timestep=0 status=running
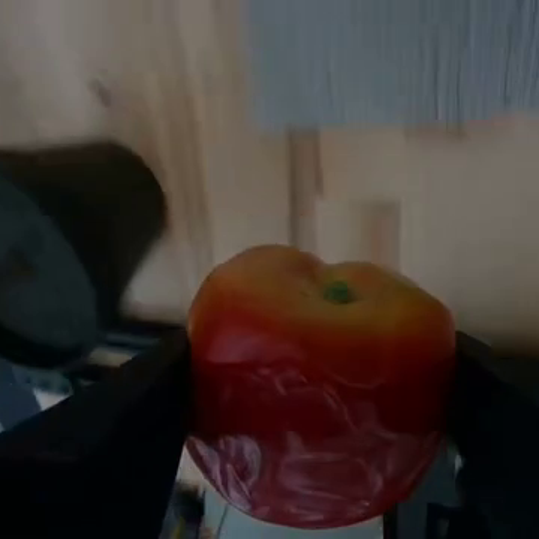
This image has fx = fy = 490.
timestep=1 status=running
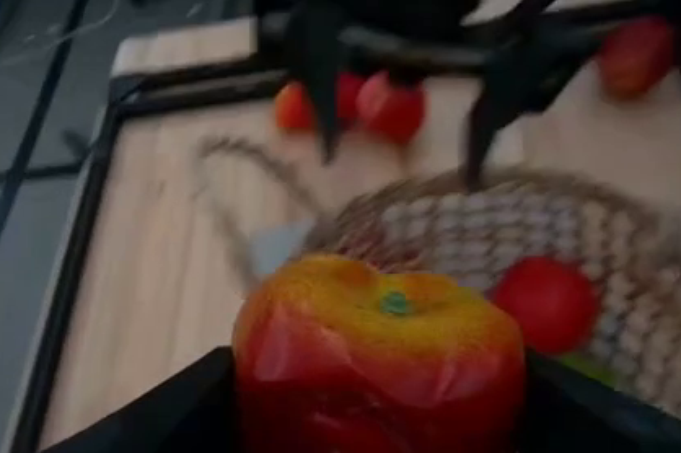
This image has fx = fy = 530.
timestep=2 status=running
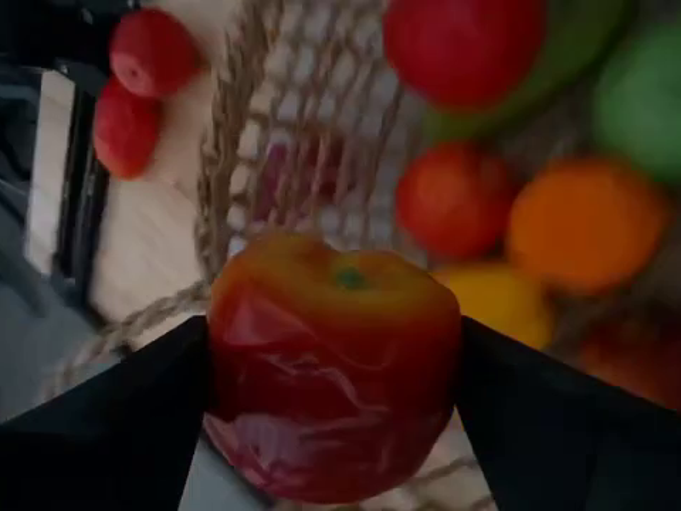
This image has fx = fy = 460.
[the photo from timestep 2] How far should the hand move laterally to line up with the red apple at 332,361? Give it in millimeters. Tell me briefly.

For the red apple at 332,361: 3 mm to the left.

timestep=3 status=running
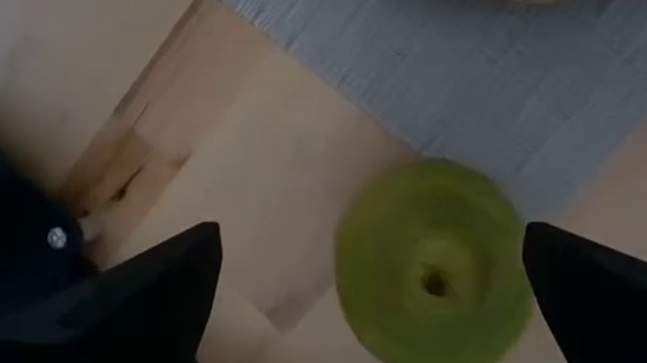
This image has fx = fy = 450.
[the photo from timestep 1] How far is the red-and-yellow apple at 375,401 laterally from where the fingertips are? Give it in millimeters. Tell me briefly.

For the red-and-yellow apple at 375,401: 3 mm to the left.

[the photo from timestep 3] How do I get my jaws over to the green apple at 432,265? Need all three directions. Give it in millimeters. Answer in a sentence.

The green apple at 432,265 is 30 mm to the right, 52 mm down and 72 mm forward.

